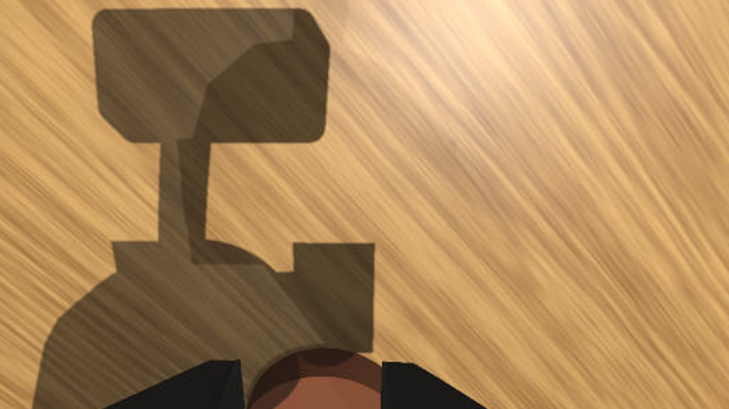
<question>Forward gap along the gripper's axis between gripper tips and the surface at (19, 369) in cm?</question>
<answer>8.0</answer>
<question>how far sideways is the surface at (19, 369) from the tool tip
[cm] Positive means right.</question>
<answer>-12.8</answer>
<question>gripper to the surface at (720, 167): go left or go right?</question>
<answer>right</answer>
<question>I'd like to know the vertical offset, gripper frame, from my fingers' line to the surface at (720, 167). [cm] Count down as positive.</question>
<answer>-2.9</answer>
